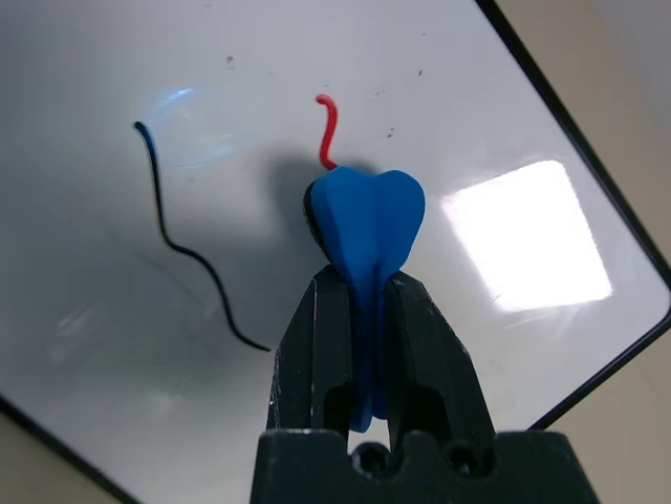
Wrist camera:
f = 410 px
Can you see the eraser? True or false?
true
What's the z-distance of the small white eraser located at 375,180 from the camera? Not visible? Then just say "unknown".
unknown
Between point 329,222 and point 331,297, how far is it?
0.9 inches
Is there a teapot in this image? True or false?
false
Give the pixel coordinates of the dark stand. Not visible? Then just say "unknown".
unknown
